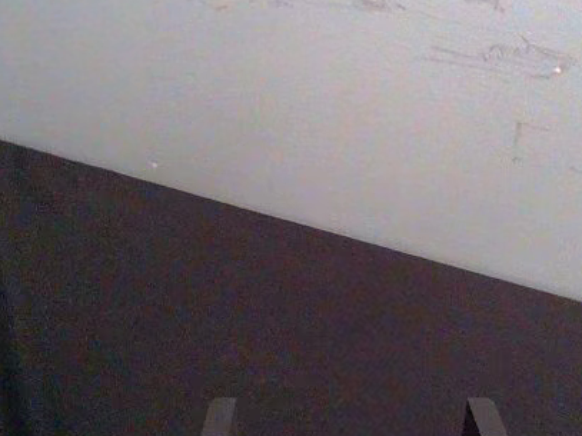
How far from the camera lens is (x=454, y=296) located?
37.3 cm

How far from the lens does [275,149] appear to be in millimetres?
416

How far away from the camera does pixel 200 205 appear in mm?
424

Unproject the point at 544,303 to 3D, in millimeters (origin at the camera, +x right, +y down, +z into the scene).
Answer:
(177, 60, 380)

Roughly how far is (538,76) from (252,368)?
24.4 centimetres

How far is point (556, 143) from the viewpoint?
0.354m

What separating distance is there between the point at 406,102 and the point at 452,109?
3.0cm

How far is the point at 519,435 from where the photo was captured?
0.936 feet

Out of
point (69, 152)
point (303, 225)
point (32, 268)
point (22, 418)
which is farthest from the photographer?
point (69, 152)

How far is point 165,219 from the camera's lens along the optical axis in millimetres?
403

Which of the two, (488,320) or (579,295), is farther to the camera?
(579,295)

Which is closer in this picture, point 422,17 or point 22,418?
point 22,418

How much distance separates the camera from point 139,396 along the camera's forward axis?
27.3 cm

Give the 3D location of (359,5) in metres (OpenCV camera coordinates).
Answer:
(0.043, -0.132, 0.352)

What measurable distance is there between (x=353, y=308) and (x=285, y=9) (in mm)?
196

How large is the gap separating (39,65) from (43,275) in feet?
0.613

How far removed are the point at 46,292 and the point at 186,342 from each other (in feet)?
0.284

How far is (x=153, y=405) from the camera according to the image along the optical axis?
0.888 ft

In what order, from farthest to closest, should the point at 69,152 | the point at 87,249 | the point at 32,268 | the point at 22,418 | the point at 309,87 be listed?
the point at 69,152 → the point at 309,87 → the point at 87,249 → the point at 32,268 → the point at 22,418

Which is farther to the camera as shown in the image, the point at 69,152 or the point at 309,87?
the point at 69,152

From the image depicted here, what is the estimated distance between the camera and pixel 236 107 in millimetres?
410

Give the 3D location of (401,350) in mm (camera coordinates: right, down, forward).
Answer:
(64, 78, 323)

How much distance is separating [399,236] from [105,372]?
230 millimetres
